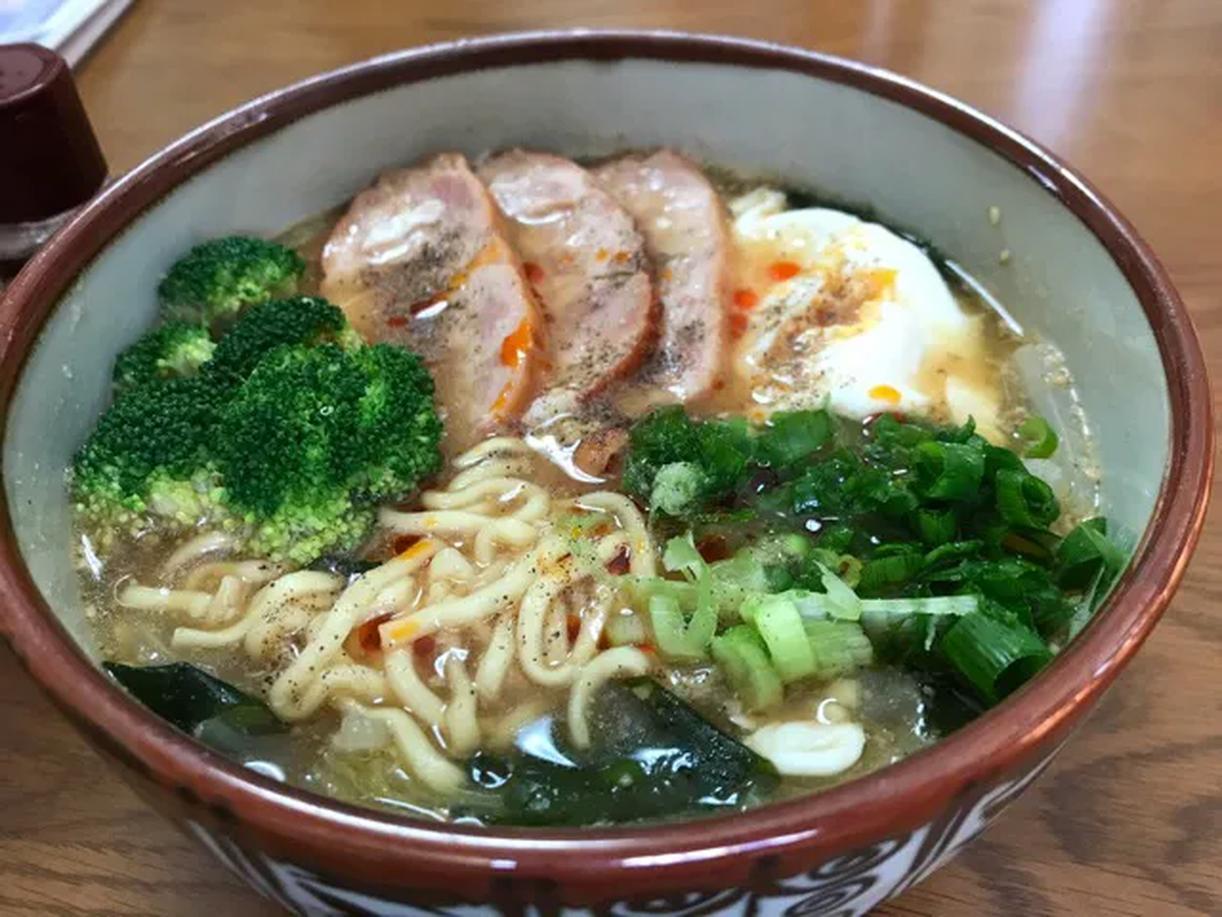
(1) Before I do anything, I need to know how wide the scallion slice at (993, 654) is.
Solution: 1.1 cm.
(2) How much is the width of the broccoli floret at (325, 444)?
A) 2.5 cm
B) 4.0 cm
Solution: B) 4.0 cm
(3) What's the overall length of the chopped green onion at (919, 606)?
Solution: 1.8 cm.
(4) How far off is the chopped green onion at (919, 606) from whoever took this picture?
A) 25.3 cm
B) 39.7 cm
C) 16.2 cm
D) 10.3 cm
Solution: A) 25.3 cm
